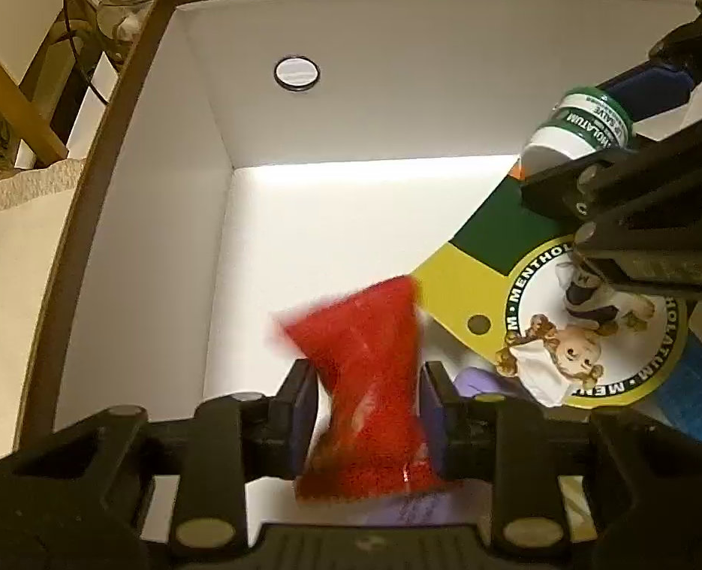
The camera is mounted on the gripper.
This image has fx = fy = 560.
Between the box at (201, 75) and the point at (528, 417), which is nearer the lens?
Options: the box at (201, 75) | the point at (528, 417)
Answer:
the point at (528, 417)
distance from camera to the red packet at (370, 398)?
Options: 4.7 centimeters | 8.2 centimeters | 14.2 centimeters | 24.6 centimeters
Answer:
14.2 centimeters
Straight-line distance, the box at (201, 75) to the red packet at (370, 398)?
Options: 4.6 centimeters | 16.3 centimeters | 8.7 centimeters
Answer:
16.3 centimeters
